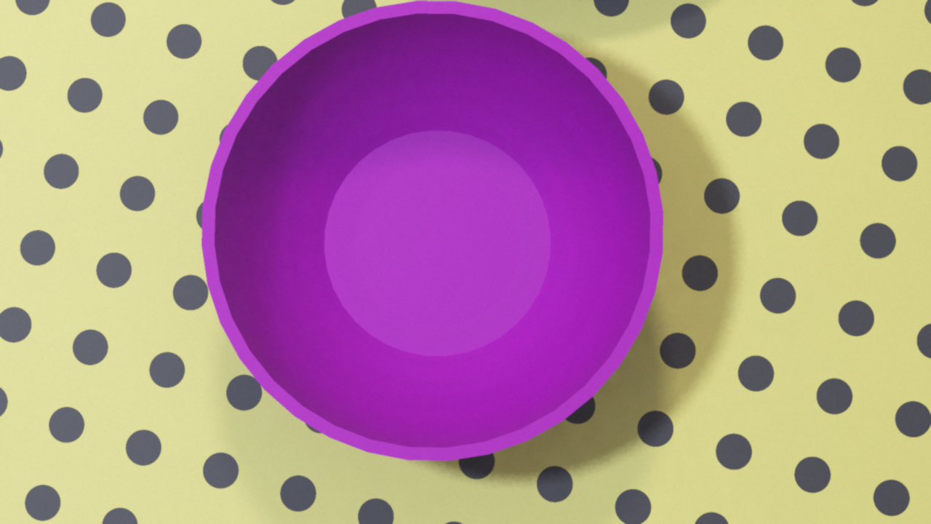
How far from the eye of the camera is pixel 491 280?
0.54m

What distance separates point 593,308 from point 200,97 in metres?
0.11

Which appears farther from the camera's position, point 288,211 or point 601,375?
point 288,211

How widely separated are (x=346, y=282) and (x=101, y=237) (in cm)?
6.3

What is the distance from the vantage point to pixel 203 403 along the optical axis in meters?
0.54

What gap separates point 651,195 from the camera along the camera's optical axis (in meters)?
0.50

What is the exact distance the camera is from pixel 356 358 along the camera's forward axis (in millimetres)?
531

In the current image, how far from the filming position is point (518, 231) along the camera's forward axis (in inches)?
21.21

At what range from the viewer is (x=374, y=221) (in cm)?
54.0

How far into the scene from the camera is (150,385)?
542 millimetres

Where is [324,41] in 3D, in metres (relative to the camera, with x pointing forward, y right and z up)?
(0.508, -0.033, 0.051)

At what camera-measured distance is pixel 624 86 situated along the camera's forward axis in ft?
1.79

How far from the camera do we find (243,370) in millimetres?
541

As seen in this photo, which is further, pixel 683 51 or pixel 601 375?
pixel 683 51

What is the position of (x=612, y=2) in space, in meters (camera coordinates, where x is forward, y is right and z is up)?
(0.547, 0.037, 0.065)

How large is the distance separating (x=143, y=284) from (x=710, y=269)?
14.0 cm

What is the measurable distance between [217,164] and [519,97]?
0.249 feet

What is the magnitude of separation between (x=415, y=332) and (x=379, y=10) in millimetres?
81

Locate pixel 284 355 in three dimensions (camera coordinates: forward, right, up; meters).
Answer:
(0.517, -0.043, -0.022)

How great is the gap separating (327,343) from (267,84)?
2.60 inches
